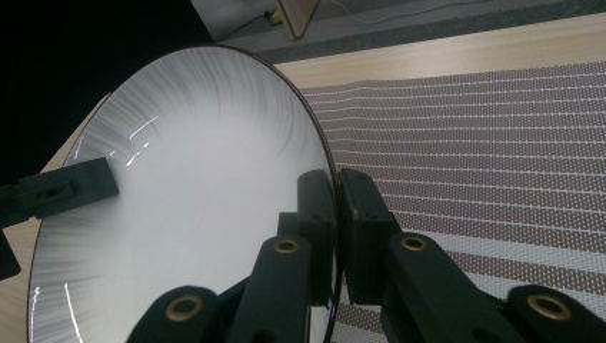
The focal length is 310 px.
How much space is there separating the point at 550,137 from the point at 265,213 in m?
0.20

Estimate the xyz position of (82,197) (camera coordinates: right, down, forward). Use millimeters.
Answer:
(-125, 15, 175)

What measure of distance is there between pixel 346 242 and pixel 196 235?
0.379 ft

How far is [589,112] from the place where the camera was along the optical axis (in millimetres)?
212

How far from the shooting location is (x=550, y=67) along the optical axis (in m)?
0.24

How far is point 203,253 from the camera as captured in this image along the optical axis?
0.17m

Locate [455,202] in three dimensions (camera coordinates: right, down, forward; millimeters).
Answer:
(104, 21, 210)

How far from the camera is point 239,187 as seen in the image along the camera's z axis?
16.5 centimetres

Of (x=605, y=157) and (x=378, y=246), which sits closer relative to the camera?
(x=378, y=246)

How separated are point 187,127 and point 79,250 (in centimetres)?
9.8

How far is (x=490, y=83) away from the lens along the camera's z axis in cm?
25.6

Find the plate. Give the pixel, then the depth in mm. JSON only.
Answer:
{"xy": [193, 186], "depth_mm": 176}

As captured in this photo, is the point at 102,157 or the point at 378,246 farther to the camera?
the point at 102,157

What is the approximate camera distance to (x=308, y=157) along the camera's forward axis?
0.14m

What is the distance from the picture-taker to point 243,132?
16.7 cm

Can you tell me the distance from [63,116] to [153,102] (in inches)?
38.32

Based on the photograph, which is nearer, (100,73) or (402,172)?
(402,172)

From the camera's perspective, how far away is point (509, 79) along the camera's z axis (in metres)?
0.25
